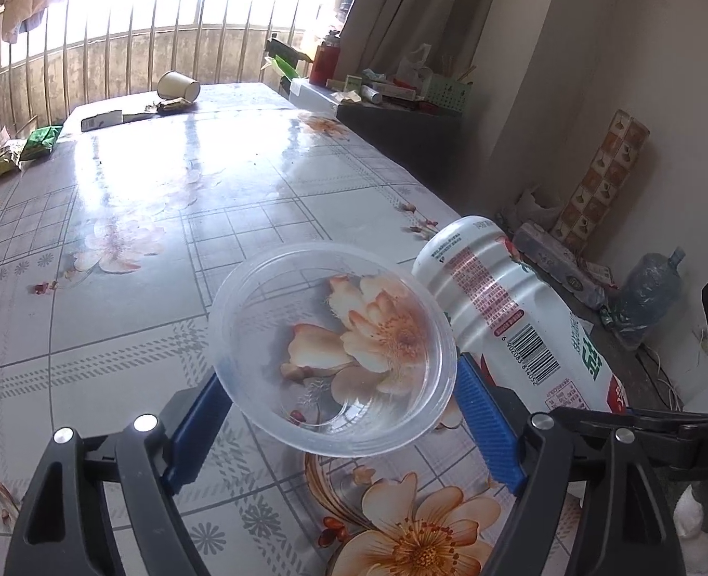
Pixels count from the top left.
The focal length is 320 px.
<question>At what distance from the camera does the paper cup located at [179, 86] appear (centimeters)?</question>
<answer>50.1 cm</answer>
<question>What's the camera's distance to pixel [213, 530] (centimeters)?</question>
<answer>9.0 cm</answer>
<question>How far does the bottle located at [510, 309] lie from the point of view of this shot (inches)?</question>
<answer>5.4 in</answer>
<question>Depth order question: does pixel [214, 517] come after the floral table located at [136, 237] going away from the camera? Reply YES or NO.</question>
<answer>NO</answer>
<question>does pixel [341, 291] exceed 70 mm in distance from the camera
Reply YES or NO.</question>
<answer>YES</answer>
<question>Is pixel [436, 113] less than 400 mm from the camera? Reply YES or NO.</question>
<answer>NO</answer>
